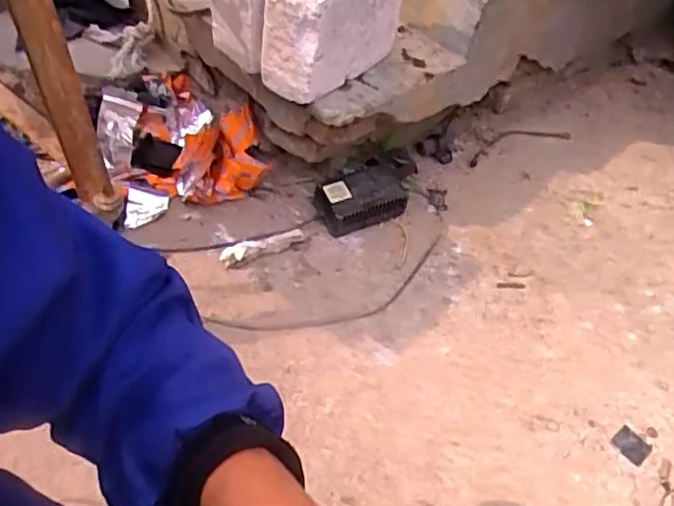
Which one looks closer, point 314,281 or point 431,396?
point 431,396

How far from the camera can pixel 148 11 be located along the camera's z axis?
1127 mm

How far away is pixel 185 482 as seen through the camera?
33.0 cm

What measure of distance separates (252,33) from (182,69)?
0.305 meters

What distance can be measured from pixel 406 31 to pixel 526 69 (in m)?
0.360

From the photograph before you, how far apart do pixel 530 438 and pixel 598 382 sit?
15.4cm

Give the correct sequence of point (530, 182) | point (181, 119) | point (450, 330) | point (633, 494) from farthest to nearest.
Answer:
point (530, 182)
point (181, 119)
point (450, 330)
point (633, 494)

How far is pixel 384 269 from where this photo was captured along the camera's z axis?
1.098m

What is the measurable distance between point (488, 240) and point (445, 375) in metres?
0.296

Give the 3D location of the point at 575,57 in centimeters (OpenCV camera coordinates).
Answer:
(52.2, -42.7, 141.5)

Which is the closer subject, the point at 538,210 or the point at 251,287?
the point at 251,287

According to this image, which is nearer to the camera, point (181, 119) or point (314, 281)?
point (314, 281)

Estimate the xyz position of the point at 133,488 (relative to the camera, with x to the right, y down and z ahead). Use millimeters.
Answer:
(-104, 121, 344)

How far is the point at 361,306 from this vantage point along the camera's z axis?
3.437ft

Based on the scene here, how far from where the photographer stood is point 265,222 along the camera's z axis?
1120mm

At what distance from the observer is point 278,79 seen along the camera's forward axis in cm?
95.0

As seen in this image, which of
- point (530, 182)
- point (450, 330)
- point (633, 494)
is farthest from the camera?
point (530, 182)

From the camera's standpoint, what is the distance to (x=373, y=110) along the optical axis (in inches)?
38.98

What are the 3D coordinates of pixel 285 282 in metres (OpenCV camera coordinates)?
(-0.082, 0.047, 1.062)

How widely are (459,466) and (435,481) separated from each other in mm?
38

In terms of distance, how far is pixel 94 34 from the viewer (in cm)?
116.6

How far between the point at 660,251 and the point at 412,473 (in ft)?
2.127

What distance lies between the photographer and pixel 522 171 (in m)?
1.312
